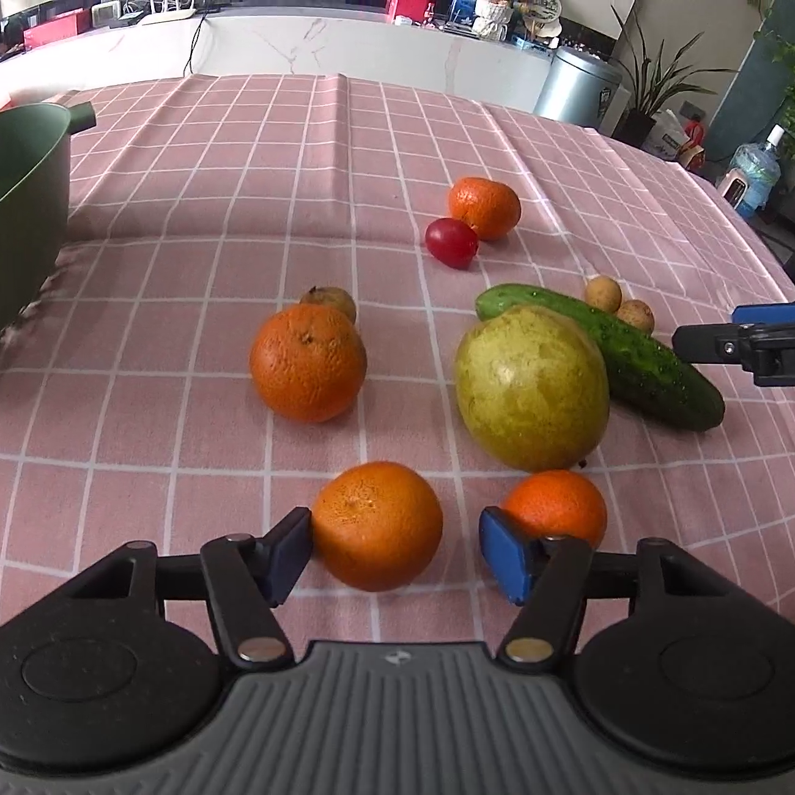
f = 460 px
(1) Give me the width of the red tomato at column 450, row 241, please. (Unit: metres)
Solution: approximately 0.033 meters
(2) Is the cucumber at column 647, row 377 or the red tomato at column 450, row 241 the nearer one?
Solution: the cucumber
(3) In three-dimensional space, how far apart are the cucumber at column 647, row 377 and the red tomato at column 450, row 241? (Unit: metres)
Solution: approximately 0.132 meters
